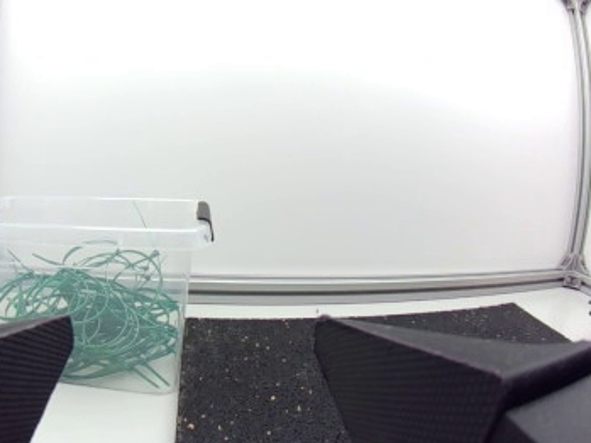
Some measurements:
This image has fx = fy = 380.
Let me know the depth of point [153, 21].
The depth at point [153, 21] is 20.8 inches.
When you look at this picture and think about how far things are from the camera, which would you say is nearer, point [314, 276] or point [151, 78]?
Of point [314, 276] and point [151, 78], the shallower in depth is point [151, 78].
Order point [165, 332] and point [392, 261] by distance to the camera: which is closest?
In this photo, of point [165, 332] and point [392, 261], the one closer to the camera is point [165, 332].
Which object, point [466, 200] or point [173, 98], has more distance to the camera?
Seen from the camera, of point [466, 200] and point [173, 98] the further one is point [466, 200].
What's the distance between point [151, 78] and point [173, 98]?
Between point [151, 78] and point [173, 98], the distance is 1.9 inches.
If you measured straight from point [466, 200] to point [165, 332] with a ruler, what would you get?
Point [466, 200] and point [165, 332] sit about 25.2 inches from each other.
